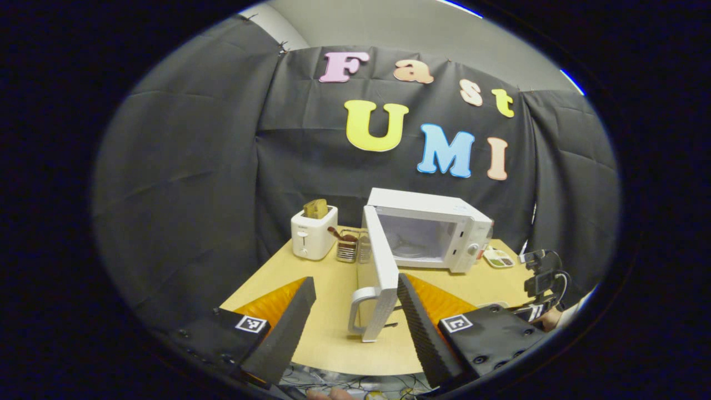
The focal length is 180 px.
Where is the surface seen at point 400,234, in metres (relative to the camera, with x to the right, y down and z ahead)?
(0.198, 0.155, 0.757)

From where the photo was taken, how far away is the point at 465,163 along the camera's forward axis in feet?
3.018

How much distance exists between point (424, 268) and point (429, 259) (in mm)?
47

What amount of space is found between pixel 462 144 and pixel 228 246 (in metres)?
1.501

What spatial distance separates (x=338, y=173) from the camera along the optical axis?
3.093ft

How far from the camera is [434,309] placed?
0.272 ft

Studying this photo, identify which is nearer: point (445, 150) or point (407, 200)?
point (407, 200)

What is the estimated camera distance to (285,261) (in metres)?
0.594

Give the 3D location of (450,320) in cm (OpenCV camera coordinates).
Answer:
(4.9, 6.8, 6.2)

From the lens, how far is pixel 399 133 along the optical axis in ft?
2.922

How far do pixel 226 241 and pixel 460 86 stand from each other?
5.799 ft

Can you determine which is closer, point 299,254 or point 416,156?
point 299,254

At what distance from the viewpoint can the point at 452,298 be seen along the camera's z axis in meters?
0.092

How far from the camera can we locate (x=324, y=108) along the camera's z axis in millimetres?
848

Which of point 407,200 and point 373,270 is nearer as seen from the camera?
point 373,270

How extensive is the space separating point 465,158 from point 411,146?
369 millimetres

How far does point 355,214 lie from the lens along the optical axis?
0.997 m

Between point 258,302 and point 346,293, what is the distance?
0.456m

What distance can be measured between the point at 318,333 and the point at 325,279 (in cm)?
23.4

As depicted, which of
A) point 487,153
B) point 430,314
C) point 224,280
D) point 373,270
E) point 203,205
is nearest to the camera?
point 430,314

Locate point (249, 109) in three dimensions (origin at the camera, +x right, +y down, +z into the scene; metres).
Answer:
(-0.575, -0.578, 0.699)

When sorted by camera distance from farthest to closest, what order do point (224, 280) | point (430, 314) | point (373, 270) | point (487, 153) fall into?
point (487, 153) > point (224, 280) > point (373, 270) > point (430, 314)

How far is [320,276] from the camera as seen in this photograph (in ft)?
1.792
